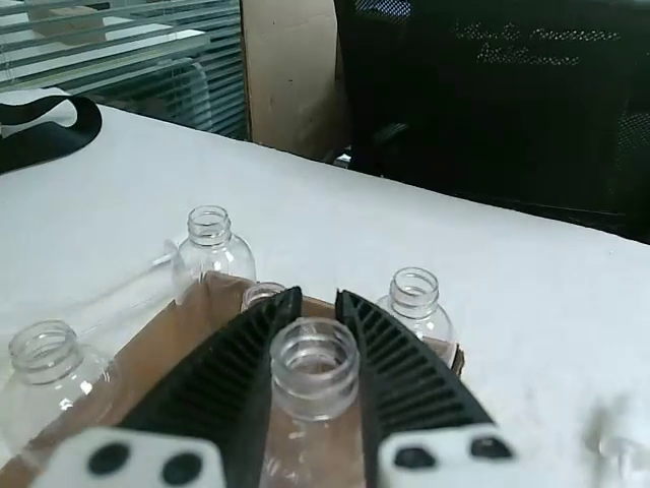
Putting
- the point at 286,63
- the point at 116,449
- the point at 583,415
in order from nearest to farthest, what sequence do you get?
1. the point at 116,449
2. the point at 583,415
3. the point at 286,63

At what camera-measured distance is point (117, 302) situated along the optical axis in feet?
1.115

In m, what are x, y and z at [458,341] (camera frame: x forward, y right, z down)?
(0.334, 0.092, 0.070)

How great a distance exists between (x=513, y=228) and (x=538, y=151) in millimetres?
123

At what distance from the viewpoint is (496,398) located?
11.61 inches

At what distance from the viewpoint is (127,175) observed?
502 mm

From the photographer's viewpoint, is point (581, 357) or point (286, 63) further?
point (286, 63)

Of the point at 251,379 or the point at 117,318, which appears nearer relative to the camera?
the point at 251,379

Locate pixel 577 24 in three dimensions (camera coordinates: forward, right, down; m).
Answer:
(0.452, 0.241, -0.216)

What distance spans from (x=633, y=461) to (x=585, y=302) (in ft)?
0.483

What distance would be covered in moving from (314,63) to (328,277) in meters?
1.136

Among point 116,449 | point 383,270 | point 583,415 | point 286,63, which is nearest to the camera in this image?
point 116,449

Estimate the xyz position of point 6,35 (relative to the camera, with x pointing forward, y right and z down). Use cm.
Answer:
(77.8, -56.1, -36.0)

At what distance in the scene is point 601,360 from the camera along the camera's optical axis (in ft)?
1.074

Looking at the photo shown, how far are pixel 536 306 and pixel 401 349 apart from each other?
0.996 ft

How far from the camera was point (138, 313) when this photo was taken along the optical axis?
1.090 feet

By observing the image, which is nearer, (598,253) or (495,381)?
(495,381)

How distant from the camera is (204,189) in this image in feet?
1.599

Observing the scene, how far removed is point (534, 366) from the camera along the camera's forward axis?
12.55 inches

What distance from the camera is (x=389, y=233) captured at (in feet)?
1.463

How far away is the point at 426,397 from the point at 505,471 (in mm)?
22

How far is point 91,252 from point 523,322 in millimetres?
355

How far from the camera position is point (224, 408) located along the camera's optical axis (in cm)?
9.1
